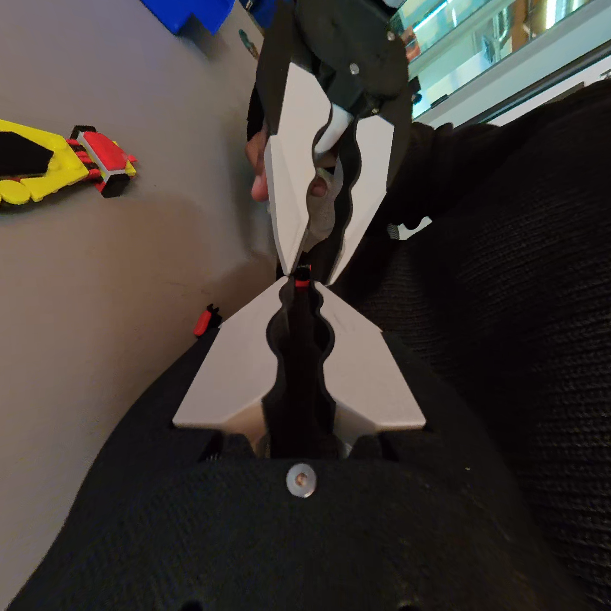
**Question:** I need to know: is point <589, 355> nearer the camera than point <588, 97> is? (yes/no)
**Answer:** yes

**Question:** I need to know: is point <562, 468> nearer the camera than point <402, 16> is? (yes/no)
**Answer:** yes

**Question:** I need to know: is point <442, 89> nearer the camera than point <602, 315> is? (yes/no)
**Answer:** no

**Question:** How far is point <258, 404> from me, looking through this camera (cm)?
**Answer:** 6.8 centimetres

